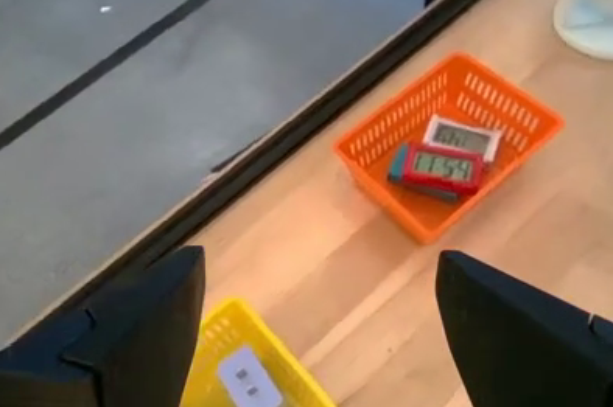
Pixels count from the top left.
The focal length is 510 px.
lateral delta fingertips to the display at (451, 135)
Right: 151 mm.
If we only count the gripper's forward direction, how far is the orange tray at (459, 92) from the fingertips?
373 mm.
Current distance from fingertips to the red clock at (439, 168)?
338 mm.
How far across, left or right, is the orange tray at (459, 92) from the jaws?
Right: 163 mm.
